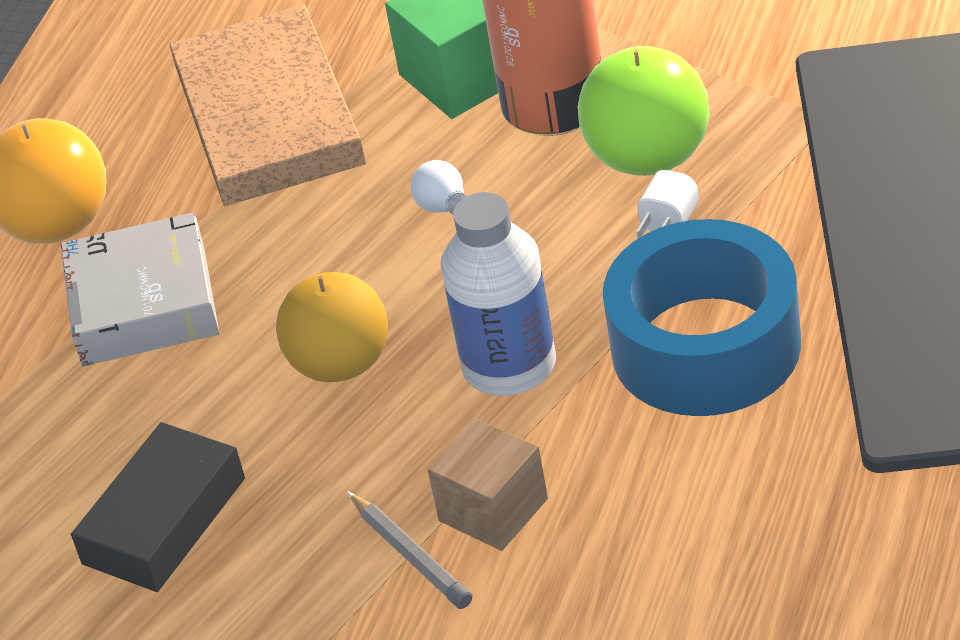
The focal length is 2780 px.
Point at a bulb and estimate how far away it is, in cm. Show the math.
Location: (437, 186)
Opposite edges: (422, 207), (453, 167)
Size in pixels = sqrt((453 - 422)**2 + (207 - 167)**2) = 51 px
True size ~ 3.0 cm
Depth = focal length * true size / size in pixels = 2780 * 3.0 / 51 = 163.5 cm
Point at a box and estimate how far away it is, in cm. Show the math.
Location: (266, 105)
Opposite edges: (196, 127), (335, 81)
Size in pixels = sqrt((335 - 196)**2 + (127 - 81)**2) = 146 px
True size ~ 9.1 cm
Depth = focal length * true size / size in pixels = 2780 * 9.1 / 146 = 173.3 cm
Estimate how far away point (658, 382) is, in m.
1.518
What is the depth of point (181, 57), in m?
1.777
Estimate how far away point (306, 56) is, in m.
1.761
